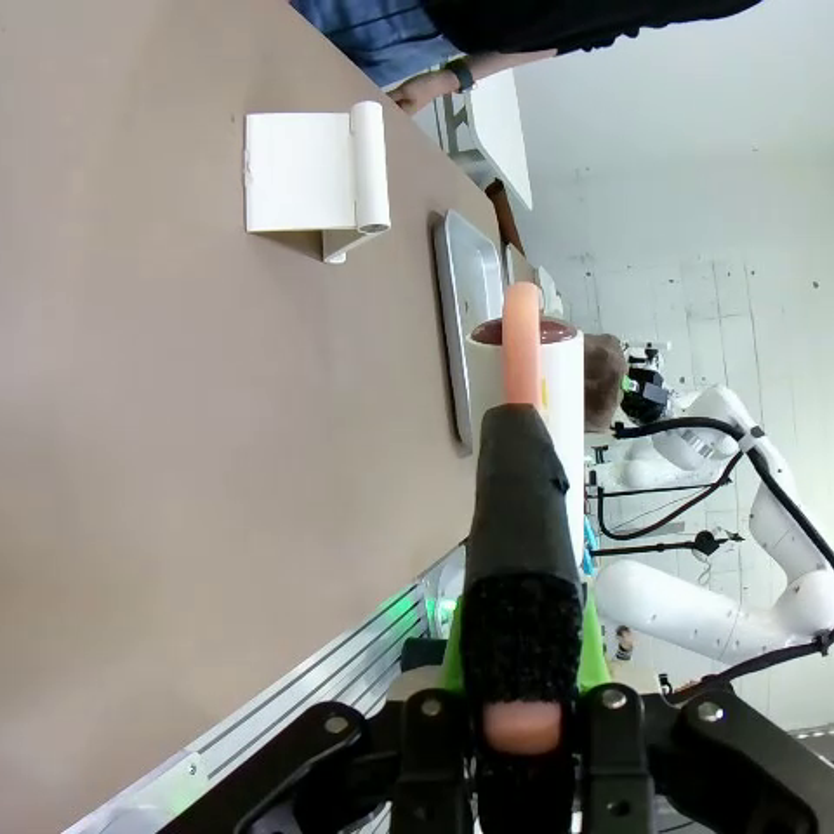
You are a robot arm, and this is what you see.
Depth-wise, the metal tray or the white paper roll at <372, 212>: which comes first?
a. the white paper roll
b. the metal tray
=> a
